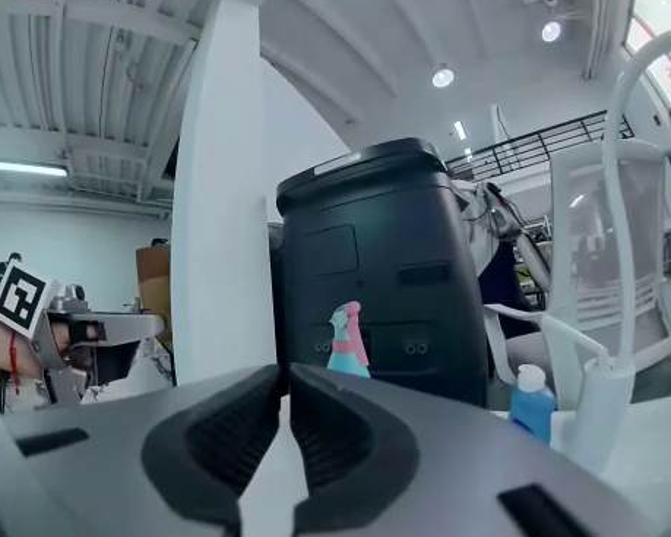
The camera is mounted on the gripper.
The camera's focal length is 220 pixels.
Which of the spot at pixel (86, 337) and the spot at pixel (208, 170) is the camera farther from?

The spot at pixel (208, 170).

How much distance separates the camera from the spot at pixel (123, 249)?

Around 2.55 m.

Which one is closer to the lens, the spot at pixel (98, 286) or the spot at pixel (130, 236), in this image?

The spot at pixel (98, 286).

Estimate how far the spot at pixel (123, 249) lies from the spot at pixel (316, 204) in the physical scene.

Around 3.88 m.

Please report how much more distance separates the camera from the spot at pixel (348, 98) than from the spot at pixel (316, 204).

Around 4.17 m.

